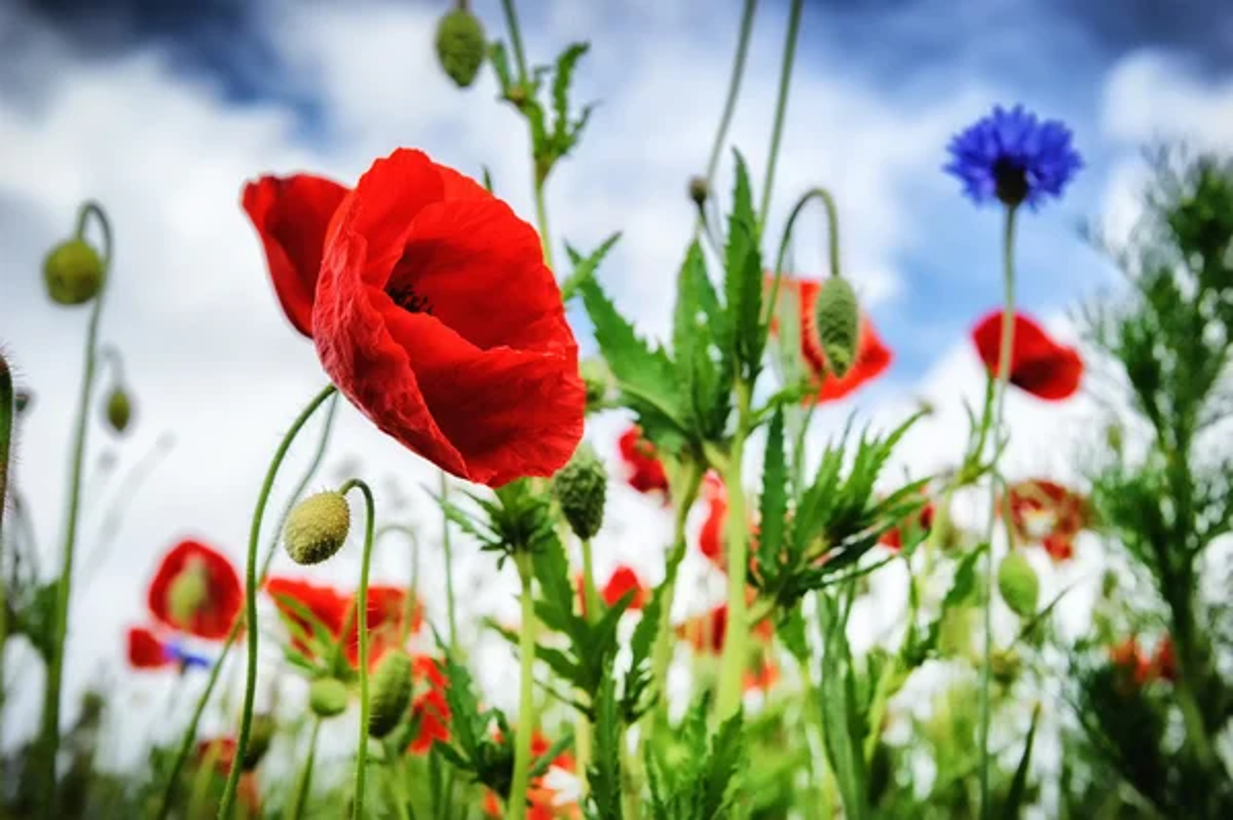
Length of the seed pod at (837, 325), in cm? 2.4cm
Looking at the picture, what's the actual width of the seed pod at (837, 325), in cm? 1.0cm
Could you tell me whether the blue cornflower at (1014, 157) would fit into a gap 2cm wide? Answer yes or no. no
